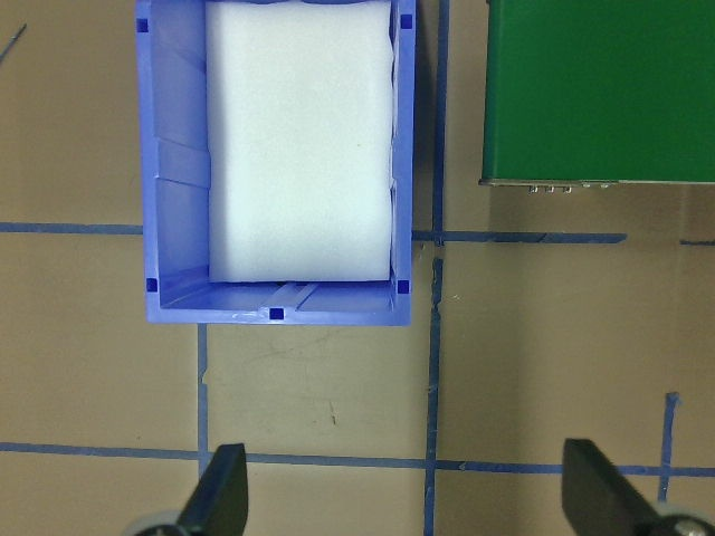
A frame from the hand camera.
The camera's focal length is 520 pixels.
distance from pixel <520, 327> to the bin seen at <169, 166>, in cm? 36.0
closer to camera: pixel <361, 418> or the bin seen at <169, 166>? bin seen at <169, 166>
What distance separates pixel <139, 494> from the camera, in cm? 56.5
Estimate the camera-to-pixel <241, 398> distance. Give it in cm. 54.7
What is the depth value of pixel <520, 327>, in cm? 52.2
